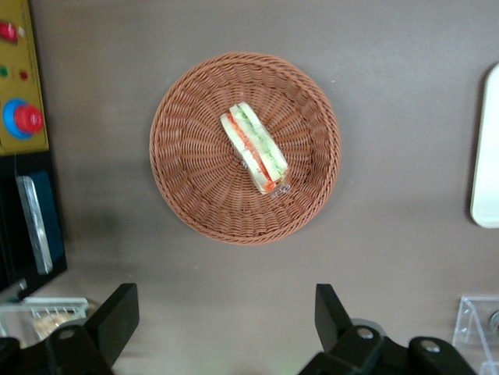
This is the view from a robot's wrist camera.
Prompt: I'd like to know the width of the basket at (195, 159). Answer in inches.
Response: Close to 11.5 inches.

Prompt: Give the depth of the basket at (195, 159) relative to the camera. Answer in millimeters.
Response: Depth: 515 millimeters.

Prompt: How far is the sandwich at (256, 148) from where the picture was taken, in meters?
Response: 0.419 meters from the camera.

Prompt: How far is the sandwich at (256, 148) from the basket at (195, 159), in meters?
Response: About 0.142 meters.

